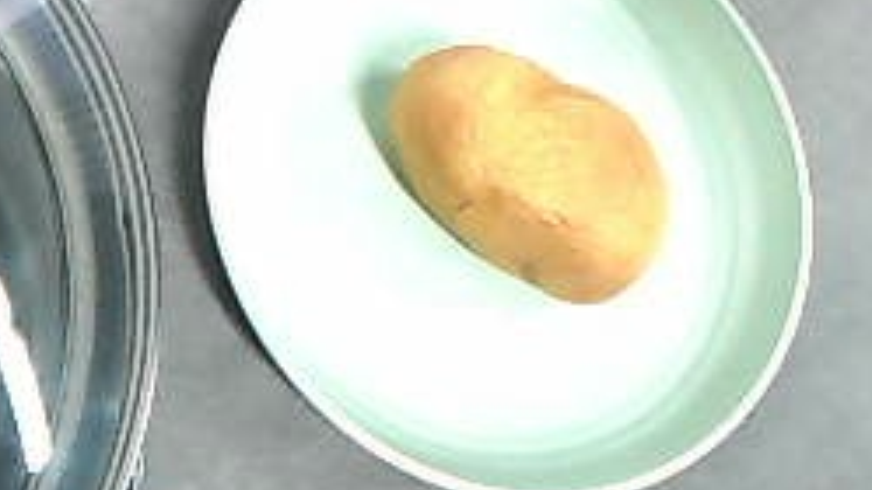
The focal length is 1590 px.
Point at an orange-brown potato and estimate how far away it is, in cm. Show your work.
Pixel: (527, 162)
Opposite edges: (392, 98), (661, 241)
Size in pixels = √((661 - 392)² + (241 - 98)²) = 305 px
Physical size ≈ 9.3 cm
Depth = focal length · physical size / size in pixels = 1590 · 9.3 / 305 = 48.5 cm
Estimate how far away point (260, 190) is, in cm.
49.4
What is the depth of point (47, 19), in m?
0.347
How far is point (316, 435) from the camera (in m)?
0.485
